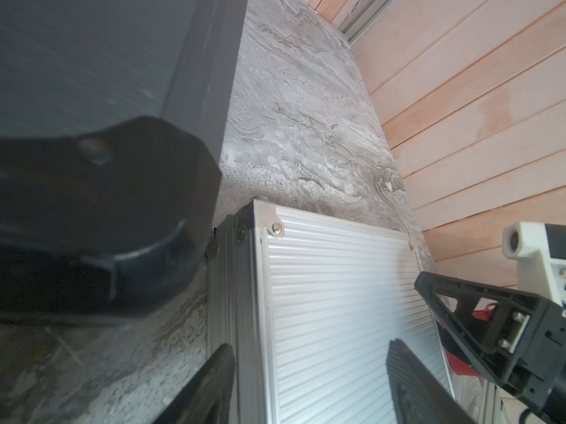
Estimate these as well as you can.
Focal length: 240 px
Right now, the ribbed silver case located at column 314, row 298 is 43mm from the gripper tips.
